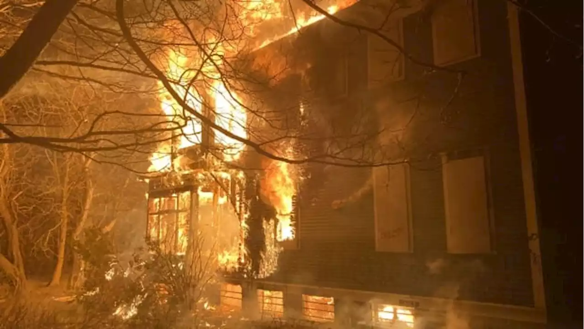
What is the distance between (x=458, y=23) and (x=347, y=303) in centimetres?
656

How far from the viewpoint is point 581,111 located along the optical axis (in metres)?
9.13

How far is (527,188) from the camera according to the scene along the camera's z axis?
8203 mm

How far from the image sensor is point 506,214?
846cm

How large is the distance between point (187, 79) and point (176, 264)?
516cm

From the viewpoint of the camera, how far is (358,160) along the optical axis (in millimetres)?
6383

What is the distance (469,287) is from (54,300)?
12366 millimetres

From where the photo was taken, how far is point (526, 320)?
792 cm

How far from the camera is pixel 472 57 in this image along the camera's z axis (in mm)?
9344

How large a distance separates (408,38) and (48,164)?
18.7 metres

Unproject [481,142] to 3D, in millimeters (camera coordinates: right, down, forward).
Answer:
(3624, -414, 9008)

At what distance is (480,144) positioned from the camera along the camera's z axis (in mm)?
9016

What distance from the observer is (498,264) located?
8.45 m

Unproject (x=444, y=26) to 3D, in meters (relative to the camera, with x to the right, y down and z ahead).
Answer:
(3.22, -2.90, 9.93)

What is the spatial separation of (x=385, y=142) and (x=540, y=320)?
4592mm

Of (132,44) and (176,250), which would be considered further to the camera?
(176,250)

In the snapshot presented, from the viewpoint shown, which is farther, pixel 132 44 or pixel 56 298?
pixel 56 298

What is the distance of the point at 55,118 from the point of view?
19.0 metres

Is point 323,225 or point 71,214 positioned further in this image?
point 71,214

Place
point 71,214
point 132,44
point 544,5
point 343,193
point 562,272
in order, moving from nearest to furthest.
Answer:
point 132,44 → point 562,272 → point 544,5 → point 343,193 → point 71,214

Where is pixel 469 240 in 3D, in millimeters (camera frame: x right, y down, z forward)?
(3330, 1419, 8852)

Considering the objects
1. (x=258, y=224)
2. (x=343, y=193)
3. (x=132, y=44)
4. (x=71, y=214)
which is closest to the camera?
(x=132, y=44)

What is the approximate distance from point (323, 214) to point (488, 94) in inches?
193
